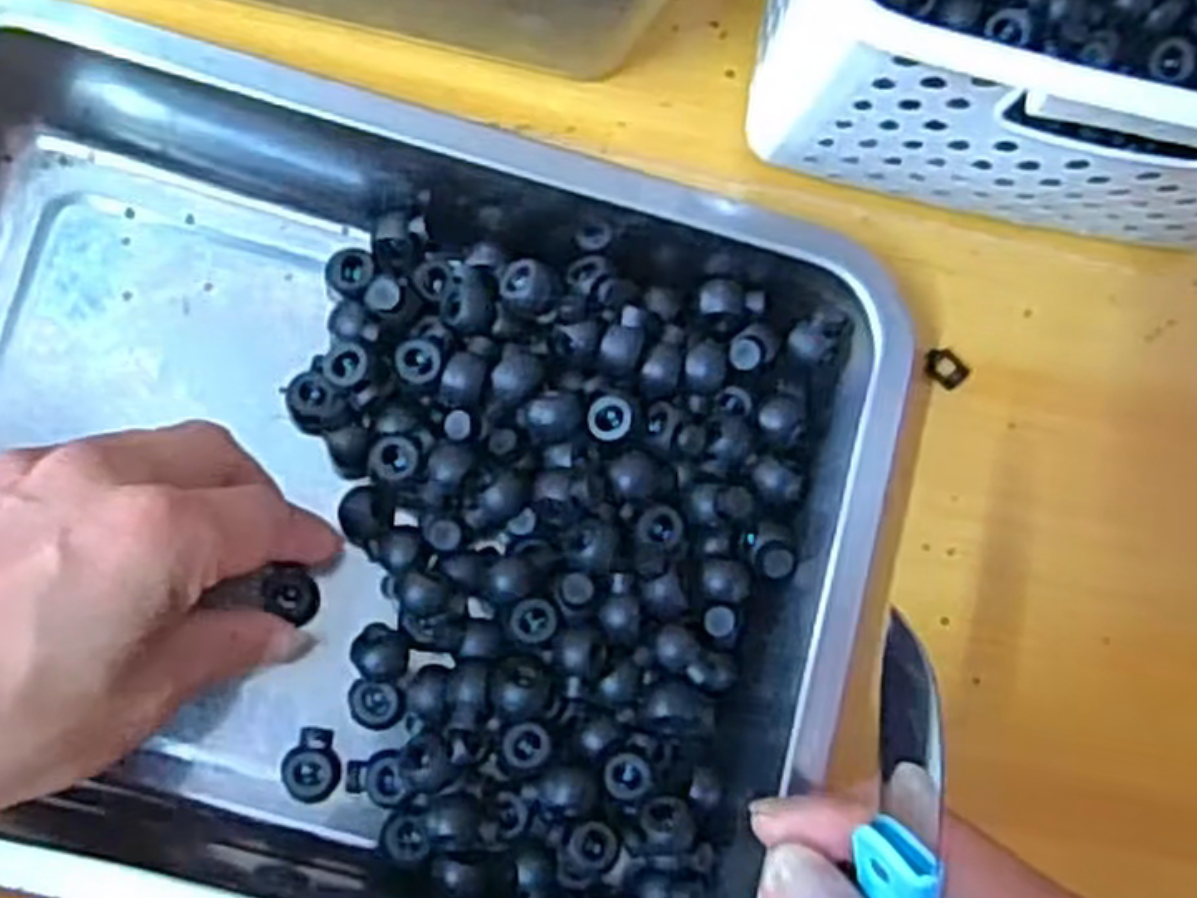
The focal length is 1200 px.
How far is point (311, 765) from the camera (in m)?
0.364
